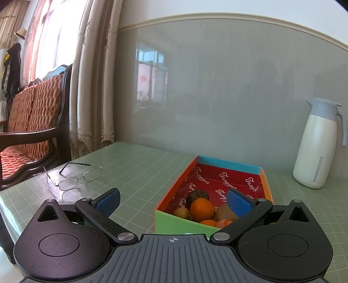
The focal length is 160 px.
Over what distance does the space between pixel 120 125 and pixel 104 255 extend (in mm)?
710

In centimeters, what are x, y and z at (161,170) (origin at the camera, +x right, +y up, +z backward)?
(-3.5, -5.3, -43.9)

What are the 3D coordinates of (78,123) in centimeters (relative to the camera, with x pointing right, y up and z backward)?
(-39.5, 11.0, -58.6)

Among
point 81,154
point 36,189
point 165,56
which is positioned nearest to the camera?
point 36,189

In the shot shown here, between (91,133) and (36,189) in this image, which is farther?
(91,133)

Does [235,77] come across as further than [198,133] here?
No

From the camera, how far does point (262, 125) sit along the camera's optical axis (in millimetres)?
485

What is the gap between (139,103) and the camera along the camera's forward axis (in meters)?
0.642

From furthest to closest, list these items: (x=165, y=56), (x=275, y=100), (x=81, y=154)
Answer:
(x=81, y=154) > (x=165, y=56) > (x=275, y=100)

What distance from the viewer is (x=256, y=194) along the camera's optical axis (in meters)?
0.332

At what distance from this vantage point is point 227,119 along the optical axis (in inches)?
20.81

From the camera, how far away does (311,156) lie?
1.110 feet

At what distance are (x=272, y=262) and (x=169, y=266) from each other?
37mm

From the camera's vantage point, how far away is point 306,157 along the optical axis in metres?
0.357

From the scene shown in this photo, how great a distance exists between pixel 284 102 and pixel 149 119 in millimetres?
510

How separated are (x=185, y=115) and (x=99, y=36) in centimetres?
51.9

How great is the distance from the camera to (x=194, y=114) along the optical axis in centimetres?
56.9

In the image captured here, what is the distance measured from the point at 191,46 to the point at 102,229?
61.7 cm

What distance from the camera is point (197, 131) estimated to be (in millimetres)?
580

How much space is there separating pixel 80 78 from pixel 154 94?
12.55 inches

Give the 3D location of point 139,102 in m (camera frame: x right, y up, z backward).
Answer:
(-0.144, 0.197, -0.641)

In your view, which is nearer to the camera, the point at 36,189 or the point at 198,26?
the point at 36,189

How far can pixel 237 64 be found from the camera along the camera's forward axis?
18.36 inches
